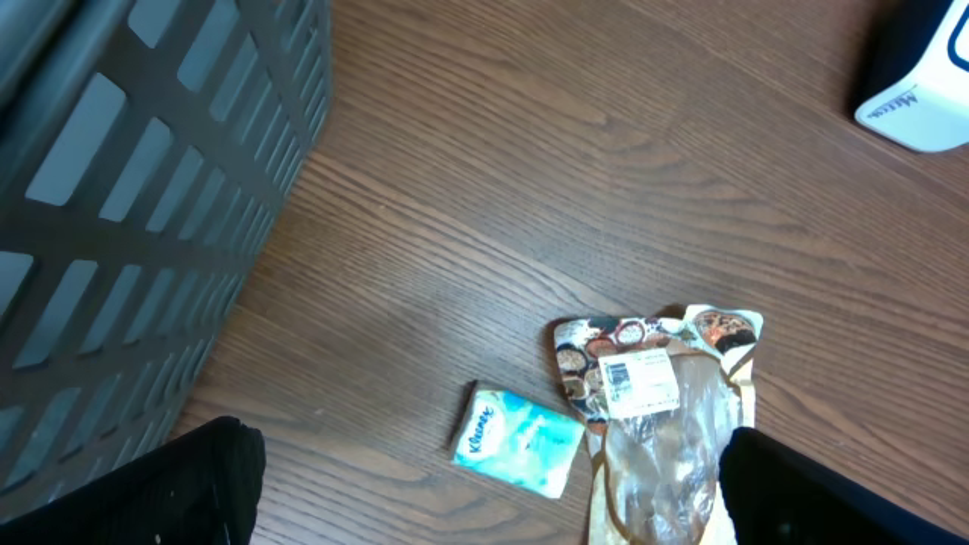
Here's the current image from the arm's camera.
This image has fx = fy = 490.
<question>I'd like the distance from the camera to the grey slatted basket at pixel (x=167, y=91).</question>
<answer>It's 4.9 in away.</answer>
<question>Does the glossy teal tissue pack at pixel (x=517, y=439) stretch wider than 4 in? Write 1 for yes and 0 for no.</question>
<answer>0</answer>
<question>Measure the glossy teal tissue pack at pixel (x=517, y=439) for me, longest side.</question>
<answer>Probably 2.9 in.</answer>
